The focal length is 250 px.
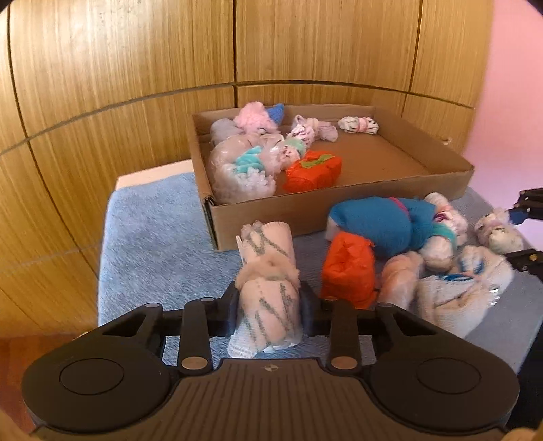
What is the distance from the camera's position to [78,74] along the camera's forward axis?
200 mm

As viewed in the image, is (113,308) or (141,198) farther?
(141,198)

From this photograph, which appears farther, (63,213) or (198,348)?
(63,213)

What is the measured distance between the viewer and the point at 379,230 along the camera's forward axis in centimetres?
17.3

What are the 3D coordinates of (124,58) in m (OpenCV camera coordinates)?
(-0.175, -0.203, 0.218)

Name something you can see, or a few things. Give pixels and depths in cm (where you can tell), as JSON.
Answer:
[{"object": "pale sock roll", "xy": [268, 271], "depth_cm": 12.6}, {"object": "cardboard box", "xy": [258, 217]}]

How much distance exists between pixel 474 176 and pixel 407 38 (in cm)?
46.1

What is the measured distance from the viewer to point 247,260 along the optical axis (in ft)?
0.448

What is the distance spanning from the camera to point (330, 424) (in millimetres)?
40

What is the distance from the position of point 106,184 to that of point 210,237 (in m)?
0.248

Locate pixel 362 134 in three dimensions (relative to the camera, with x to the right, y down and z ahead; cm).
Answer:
(15.0, -15.2, 37.6)

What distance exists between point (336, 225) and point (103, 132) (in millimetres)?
306

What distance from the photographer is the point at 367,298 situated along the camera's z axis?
0.139 meters

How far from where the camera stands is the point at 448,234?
0.164m

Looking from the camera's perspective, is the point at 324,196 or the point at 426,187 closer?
the point at 324,196

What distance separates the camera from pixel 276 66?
0.981ft

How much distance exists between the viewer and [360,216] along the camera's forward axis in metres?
0.175

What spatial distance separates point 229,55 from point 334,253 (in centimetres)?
28.0
